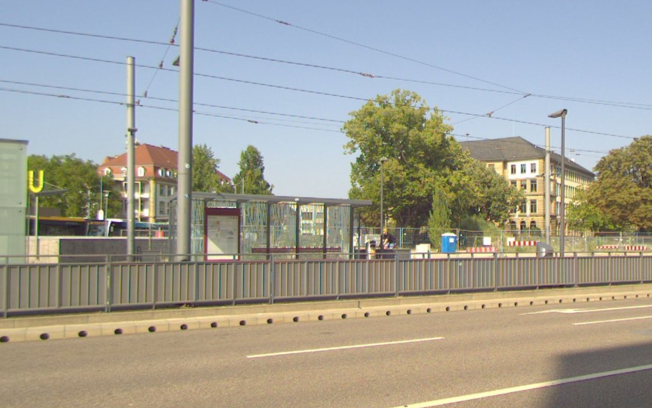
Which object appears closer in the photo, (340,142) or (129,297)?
(129,297)

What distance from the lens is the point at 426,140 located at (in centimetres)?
7034

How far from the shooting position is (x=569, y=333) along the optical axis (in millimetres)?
8005

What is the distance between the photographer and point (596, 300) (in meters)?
12.8

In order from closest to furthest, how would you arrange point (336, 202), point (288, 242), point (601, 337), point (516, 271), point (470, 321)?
point (601, 337) < point (470, 321) < point (516, 271) < point (336, 202) < point (288, 242)

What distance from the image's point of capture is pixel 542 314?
1040cm

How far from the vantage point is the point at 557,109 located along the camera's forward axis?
14689 mm

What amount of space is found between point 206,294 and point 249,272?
88cm

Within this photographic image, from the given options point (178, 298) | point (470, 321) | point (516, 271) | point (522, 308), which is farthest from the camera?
point (516, 271)

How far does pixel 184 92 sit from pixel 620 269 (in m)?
12.6

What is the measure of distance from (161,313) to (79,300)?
50.7 inches

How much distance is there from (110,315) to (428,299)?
638 cm

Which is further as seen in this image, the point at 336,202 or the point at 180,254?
the point at 336,202

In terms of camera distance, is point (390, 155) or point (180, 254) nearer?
point (180, 254)

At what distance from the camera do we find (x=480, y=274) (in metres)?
13.2

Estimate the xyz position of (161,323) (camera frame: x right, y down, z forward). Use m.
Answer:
(-2.70, 1.92, 9.64)

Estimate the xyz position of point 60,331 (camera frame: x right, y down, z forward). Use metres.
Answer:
(-4.05, 1.90, 9.10)

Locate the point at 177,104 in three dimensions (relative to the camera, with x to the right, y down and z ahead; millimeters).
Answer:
(-2667, -1734, 10654)

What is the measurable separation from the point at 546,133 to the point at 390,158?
134 feet

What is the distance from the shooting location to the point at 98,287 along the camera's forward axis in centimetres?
994

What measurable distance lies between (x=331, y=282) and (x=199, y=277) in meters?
2.64

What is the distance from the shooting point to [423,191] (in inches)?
2952

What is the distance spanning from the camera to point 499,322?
9367 mm
